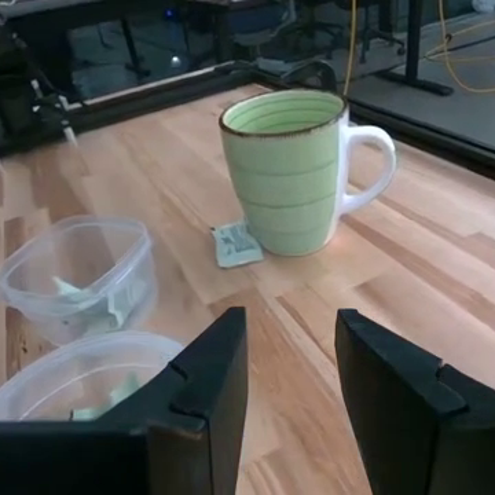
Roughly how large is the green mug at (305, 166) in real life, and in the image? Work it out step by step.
Actual size ≈ 11.2 cm
Endpoints: (235, 191), (388, 137)
Size in the image = √((388 − 235)² + (191 − 137)²) = 162 px
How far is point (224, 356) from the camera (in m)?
0.08
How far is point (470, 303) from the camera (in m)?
0.27
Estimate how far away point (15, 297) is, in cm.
24.8
